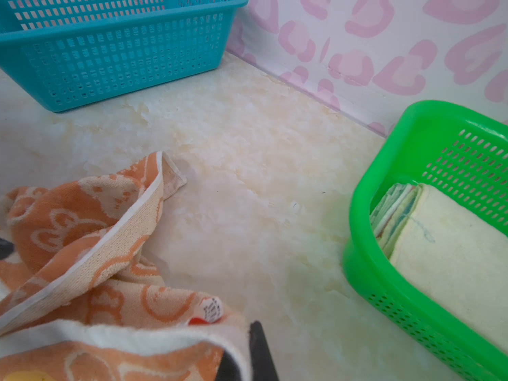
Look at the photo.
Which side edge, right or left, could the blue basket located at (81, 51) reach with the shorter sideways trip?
left
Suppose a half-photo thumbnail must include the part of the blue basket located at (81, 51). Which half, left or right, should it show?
left
